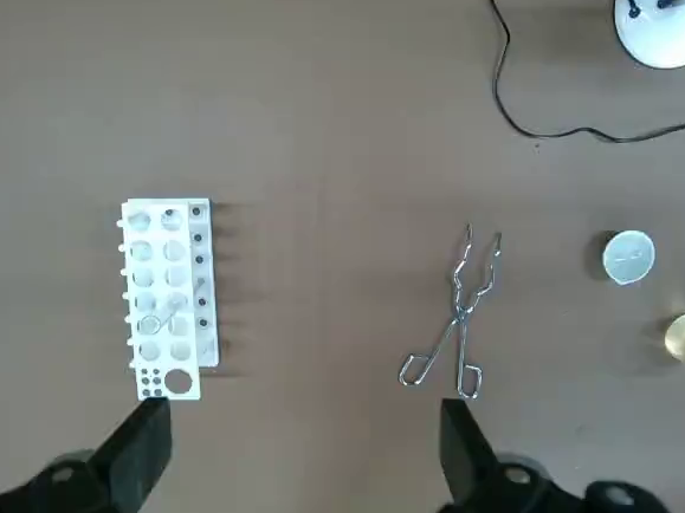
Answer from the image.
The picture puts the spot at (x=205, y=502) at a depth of 644 mm.
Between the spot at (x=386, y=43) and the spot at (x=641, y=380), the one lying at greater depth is the spot at (x=641, y=380).
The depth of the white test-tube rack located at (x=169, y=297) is 488 mm.
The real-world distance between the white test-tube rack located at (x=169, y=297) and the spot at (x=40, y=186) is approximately 238 mm.
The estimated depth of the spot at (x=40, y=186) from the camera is 554 mm.
